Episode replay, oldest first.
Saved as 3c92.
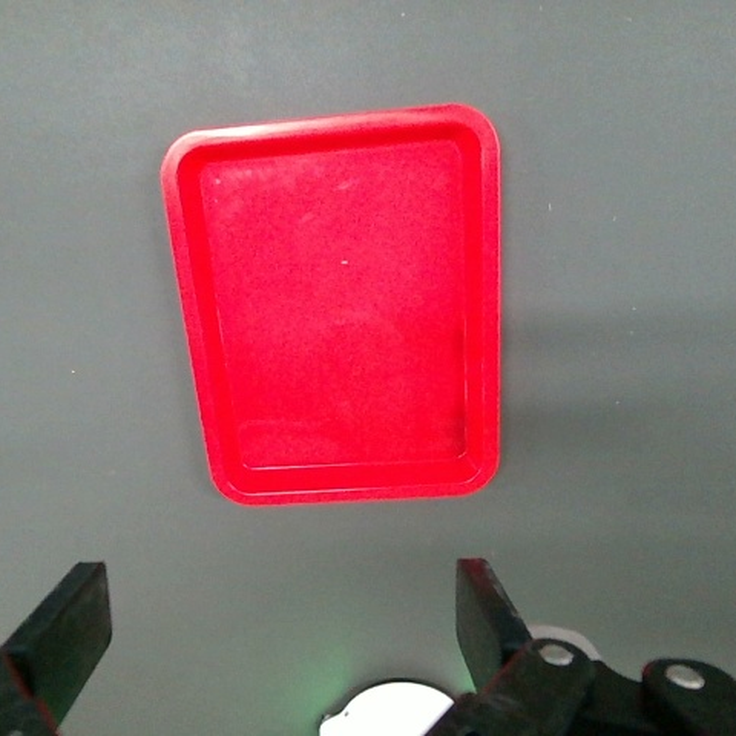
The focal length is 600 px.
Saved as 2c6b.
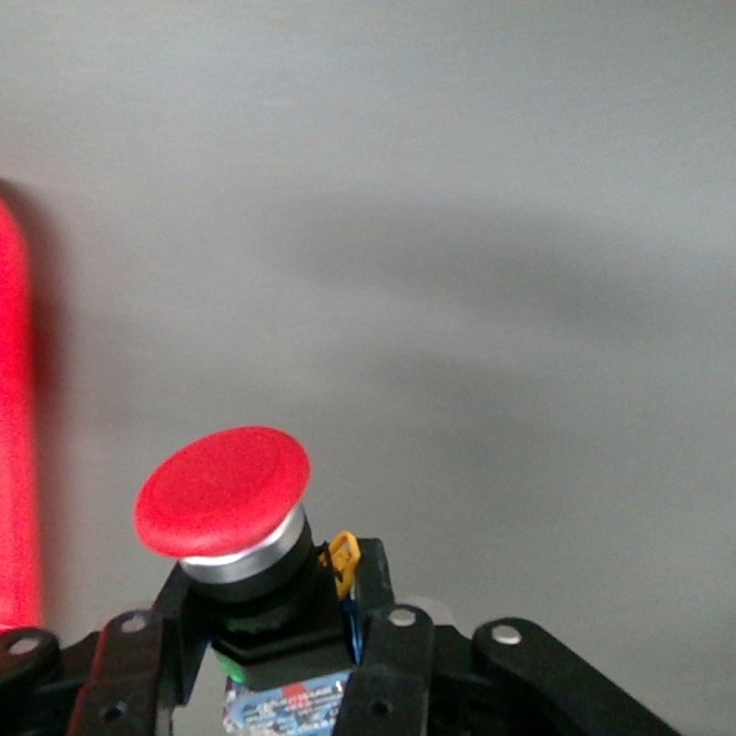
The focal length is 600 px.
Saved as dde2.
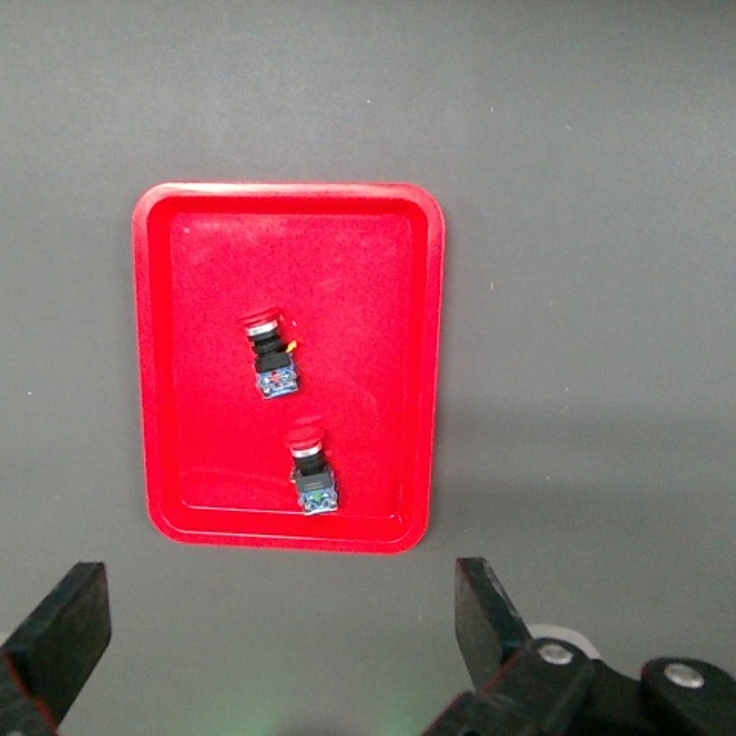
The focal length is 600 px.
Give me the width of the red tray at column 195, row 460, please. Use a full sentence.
For the red tray at column 195, row 460, the width is 26.9 cm.
